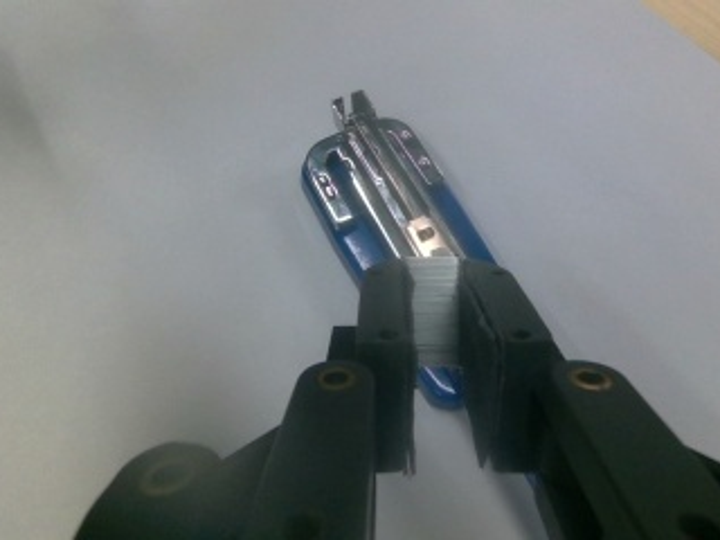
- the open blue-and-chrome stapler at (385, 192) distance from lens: 195 millimeters
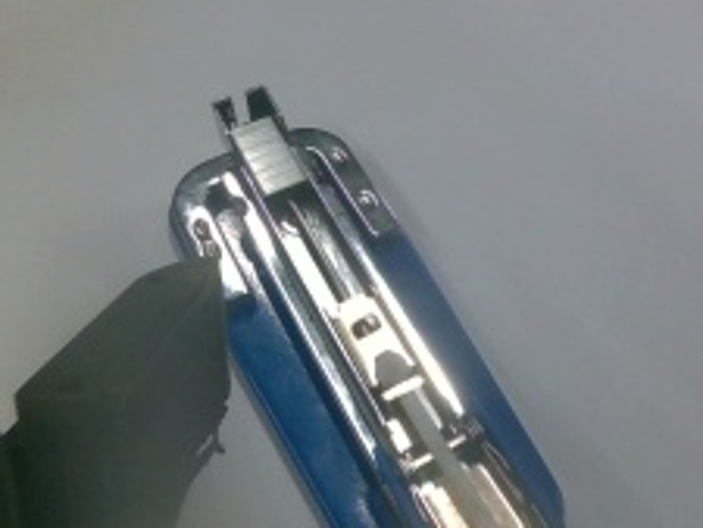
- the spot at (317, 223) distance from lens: 167 millimeters
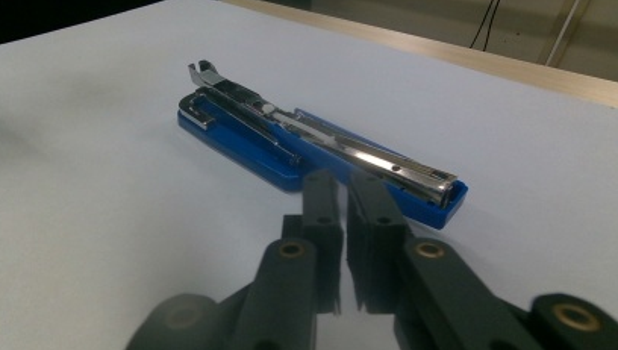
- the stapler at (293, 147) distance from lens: 195 millimeters
